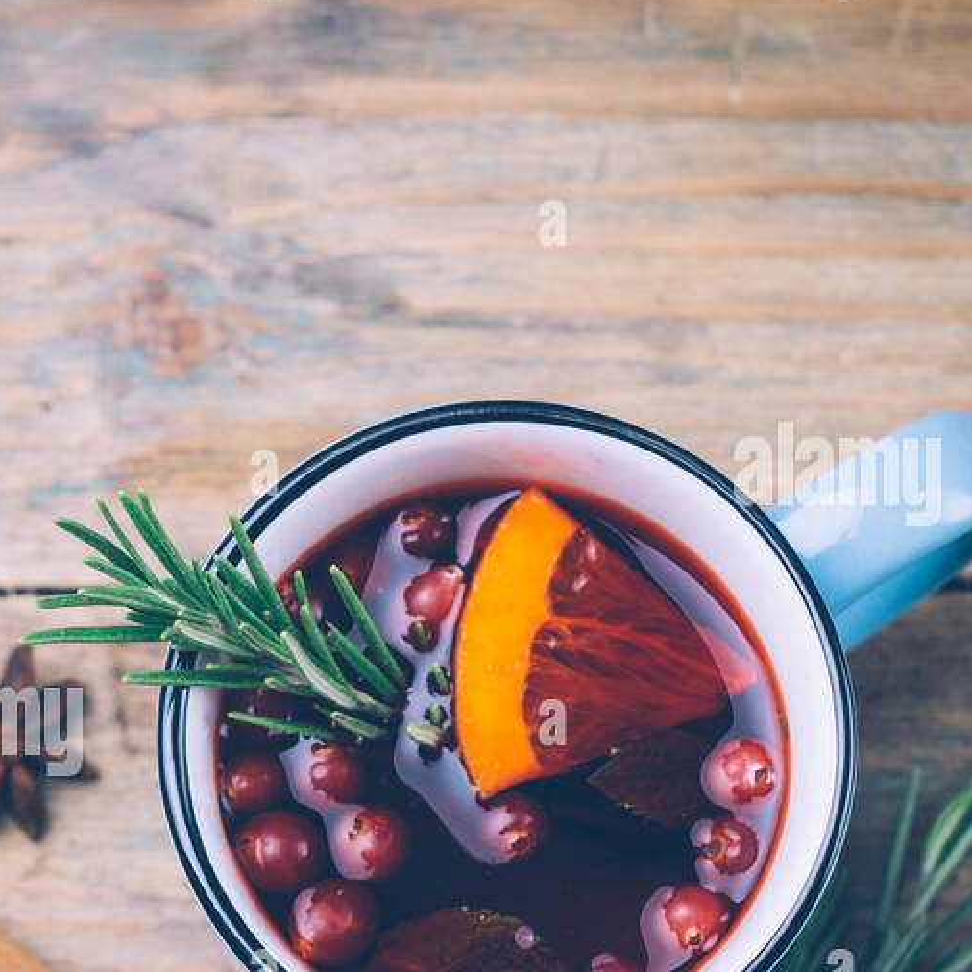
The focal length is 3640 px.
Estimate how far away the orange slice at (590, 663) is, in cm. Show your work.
Opposite edges: (511, 500), (606, 756)
Physical span ≈ 3.8 cm
Apparent span = √((606 - 511)² + (756 - 500)²) = 273 px
Distance from the camera = focal length · physical span / apparent span = 3640 · 3.8 / 273 = 50.7 cm
